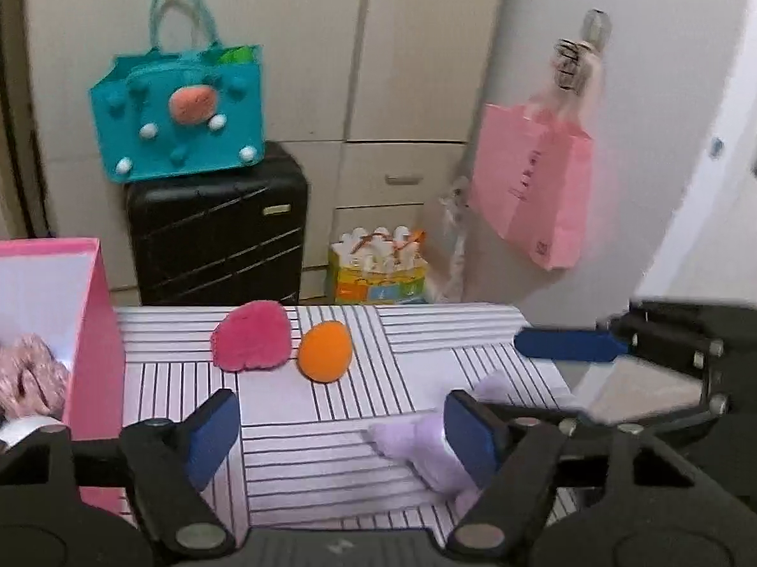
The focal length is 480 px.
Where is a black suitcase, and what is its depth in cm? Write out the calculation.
Position in the image: (220, 237)
Opposite edges: (129, 225), (305, 223)
Span in pixels = √((305 - 129)² + (225 - 223)²) = 176 px
Physical span ≈ 33.0 cm
Distance = focal length × physical span / span in pixels = 480 × 33.0 / 176 = 90.0 cm
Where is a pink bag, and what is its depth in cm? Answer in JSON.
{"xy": [535, 154], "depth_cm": 82.7}
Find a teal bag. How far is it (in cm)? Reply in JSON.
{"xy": [170, 114], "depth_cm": 71.3}
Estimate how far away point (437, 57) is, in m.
0.979
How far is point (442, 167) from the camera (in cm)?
119.3
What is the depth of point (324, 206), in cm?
115.9
